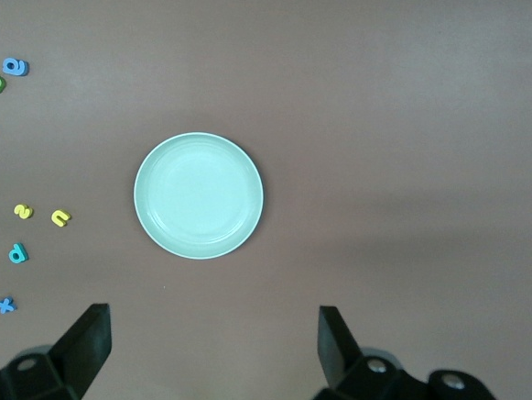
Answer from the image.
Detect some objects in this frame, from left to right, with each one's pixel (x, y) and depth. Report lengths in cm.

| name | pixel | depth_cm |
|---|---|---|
| blue letter | [12, 66] | 54.2 |
| blue letter | [18, 254] | 58.7 |
| turquoise plate | [199, 195] | 56.6 |

